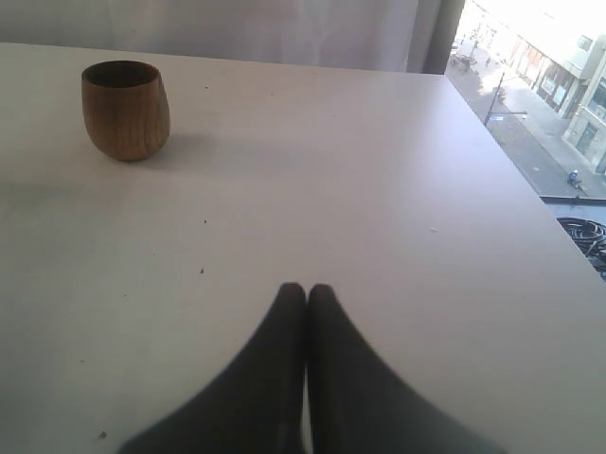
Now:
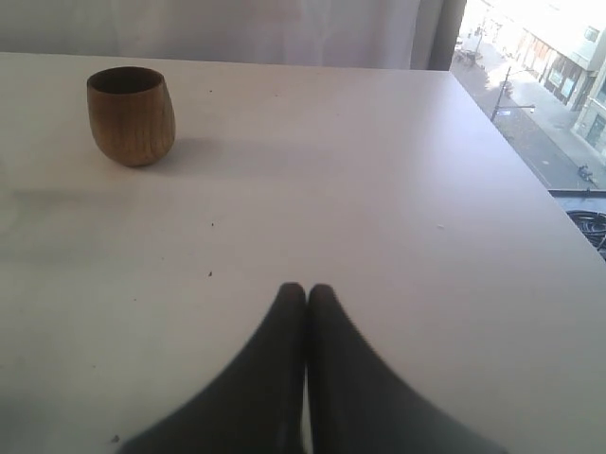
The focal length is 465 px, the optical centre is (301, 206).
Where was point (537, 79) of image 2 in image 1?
[530, 86]
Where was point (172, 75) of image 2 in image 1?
[168, 70]
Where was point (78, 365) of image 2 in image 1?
[66, 361]
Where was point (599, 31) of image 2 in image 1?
[592, 40]
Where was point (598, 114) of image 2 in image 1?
[589, 123]
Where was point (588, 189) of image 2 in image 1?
[577, 196]
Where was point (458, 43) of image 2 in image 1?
[454, 47]
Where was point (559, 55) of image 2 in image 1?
[552, 62]
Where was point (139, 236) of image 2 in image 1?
[131, 232]
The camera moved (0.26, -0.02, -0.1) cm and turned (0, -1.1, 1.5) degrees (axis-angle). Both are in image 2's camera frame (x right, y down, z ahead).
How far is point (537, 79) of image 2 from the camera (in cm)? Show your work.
Match in image 1: (530, 86)
Lens distortion: small
With the camera's turn undone = (530, 86) rotated by (0, 1.1, -1.5) degrees = (538, 79)
Shift in x = 538 - 537 = 1 px, too small to triangulate
Estimated depth ≈ 211.2 cm
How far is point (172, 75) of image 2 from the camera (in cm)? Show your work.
Match in image 1: (168, 70)
Lens distortion: small
With the camera's turn undone = (168, 70) rotated by (0, 1.1, -1.5) degrees = (174, 74)
Shift in x = 174 - 172 = 2 px, too small to triangulate
Estimated depth ≈ 66.8 cm
